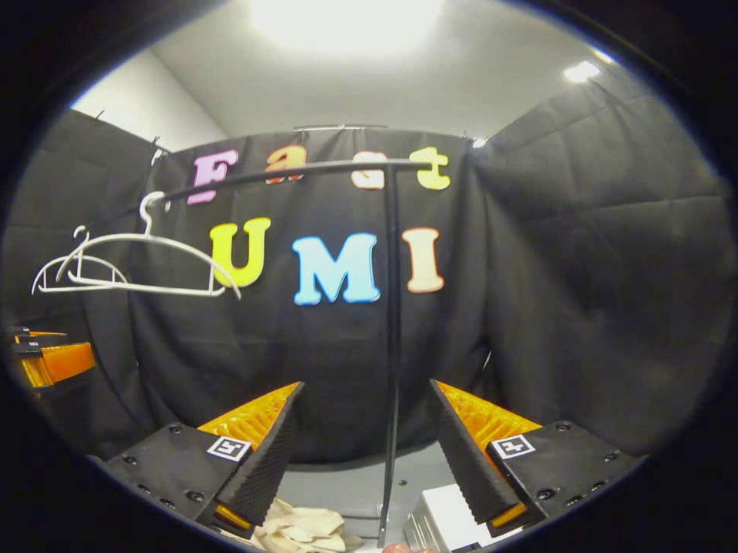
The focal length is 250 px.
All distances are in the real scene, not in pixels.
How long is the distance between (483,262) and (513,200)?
1.273 ft

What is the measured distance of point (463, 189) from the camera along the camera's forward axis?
1.20m

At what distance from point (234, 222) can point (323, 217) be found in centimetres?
43.8

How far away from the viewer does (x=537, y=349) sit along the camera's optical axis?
74.5cm

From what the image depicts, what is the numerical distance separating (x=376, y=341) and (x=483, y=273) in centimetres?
64.9

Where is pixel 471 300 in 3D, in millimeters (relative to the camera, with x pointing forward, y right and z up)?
(1138, 507, -133)

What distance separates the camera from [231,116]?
81.63 inches

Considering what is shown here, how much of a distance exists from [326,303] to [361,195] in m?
0.59

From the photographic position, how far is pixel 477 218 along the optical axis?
1.16m

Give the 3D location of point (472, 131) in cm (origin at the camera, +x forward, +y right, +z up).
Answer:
(255.8, 138.9, 221.5)

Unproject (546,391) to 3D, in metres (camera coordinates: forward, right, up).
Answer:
(0.632, 0.656, -0.472)

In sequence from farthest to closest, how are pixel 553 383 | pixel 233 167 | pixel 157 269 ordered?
pixel 233 167, pixel 157 269, pixel 553 383

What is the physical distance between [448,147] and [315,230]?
3.120 feet

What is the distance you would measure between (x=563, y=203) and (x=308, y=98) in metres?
2.75

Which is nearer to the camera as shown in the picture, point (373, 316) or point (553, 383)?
point (553, 383)

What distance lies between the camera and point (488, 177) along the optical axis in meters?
1.09

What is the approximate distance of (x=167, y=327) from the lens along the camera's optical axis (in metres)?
0.89

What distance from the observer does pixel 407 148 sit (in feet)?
3.89

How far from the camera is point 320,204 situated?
109.0cm

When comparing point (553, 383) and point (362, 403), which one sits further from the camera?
point (362, 403)

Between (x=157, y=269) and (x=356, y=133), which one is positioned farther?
(x=356, y=133)

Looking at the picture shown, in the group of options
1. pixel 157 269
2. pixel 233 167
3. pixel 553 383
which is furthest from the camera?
pixel 233 167

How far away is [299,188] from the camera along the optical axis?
107.9cm
